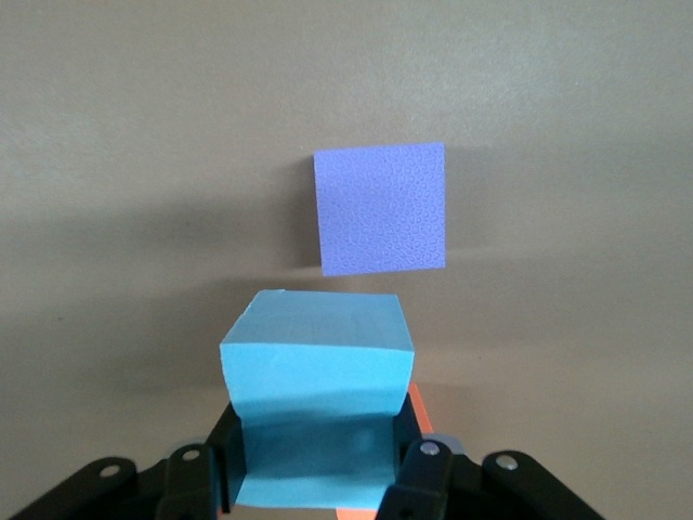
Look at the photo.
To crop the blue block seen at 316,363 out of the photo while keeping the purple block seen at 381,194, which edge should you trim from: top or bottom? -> bottom
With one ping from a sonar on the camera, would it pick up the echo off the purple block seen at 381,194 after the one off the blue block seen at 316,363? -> yes
